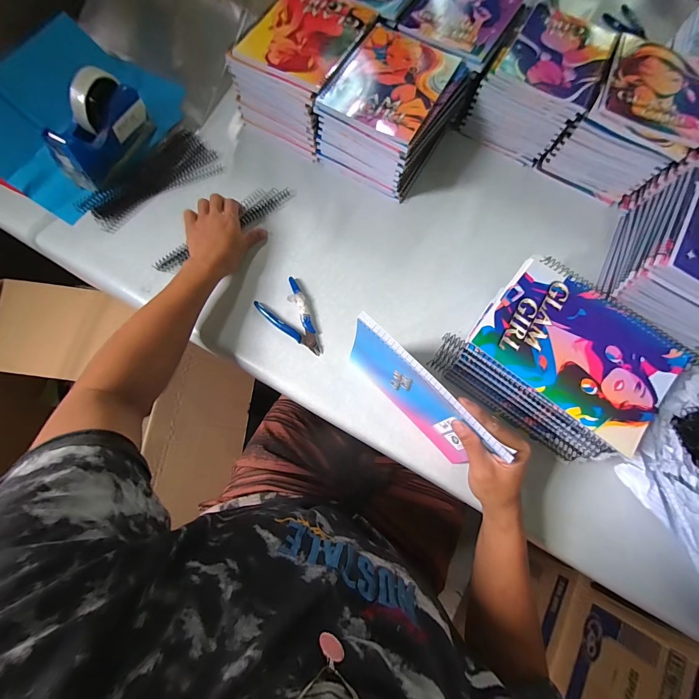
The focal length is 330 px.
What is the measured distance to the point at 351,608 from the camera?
24.7 centimetres

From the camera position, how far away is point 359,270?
1.700 ft

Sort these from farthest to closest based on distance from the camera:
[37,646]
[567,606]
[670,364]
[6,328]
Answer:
[567,606]
[6,328]
[670,364]
[37,646]

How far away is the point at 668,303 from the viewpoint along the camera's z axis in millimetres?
443

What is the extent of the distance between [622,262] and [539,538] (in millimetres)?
413

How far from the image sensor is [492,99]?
52.8 cm

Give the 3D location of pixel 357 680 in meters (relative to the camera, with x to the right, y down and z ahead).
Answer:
(0.004, 0.187, 0.184)

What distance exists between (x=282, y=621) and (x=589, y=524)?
0.41 m

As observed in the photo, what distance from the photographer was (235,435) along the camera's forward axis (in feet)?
2.07

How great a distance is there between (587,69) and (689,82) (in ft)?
0.57

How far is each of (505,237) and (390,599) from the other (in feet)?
1.71

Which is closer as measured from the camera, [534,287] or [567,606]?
[534,287]

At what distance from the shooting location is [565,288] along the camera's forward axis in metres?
0.39

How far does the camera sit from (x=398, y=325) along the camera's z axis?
485mm

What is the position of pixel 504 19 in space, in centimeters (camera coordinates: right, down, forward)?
(25.6, -54.4, 53.7)

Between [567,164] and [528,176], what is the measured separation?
0.212 feet

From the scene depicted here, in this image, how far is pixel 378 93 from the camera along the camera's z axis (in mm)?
468

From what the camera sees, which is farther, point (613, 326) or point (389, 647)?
point (613, 326)

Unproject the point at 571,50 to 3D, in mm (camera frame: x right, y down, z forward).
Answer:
(351, -472, 515)

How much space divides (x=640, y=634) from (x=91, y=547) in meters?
0.81

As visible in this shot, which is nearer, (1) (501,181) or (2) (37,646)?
(2) (37,646)

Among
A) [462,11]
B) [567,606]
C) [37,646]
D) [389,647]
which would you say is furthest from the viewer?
[567,606]

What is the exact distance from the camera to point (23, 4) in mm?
636
